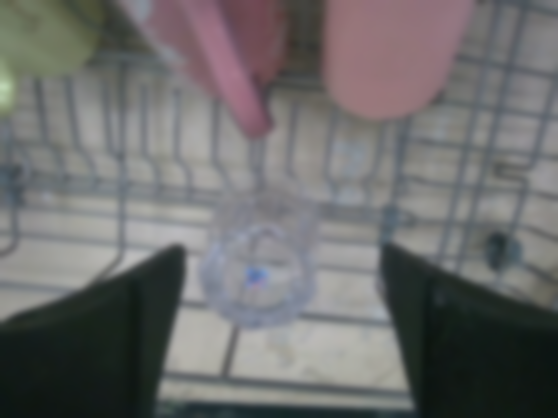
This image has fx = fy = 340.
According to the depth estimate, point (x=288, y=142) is 29.9 cm from the camera.
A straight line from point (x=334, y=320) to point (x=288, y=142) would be 18.5 cm long.
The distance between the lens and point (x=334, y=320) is 34.9 cm.
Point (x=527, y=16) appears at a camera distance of 26.9 cm.
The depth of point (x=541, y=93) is 28.4 cm.
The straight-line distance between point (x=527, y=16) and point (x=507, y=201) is 15.4 cm.
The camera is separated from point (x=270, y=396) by 37.7 cm.
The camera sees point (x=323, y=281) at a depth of 33.7 cm.
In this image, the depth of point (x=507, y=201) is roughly 31.5 cm.
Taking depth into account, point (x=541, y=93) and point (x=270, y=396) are 39.4 cm apart.
